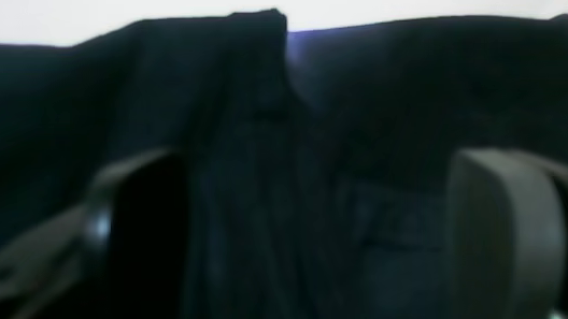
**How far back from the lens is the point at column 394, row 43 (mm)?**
251 millimetres from the camera.

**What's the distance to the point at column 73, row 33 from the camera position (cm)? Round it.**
Maybe 19 centimetres.

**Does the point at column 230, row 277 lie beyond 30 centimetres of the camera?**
No.

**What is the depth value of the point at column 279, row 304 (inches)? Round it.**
It's roughly 8 inches from the lens.

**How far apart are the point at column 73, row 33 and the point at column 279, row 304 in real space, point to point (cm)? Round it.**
11 centimetres

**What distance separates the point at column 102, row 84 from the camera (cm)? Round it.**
Roughly 19 centimetres from the viewpoint.

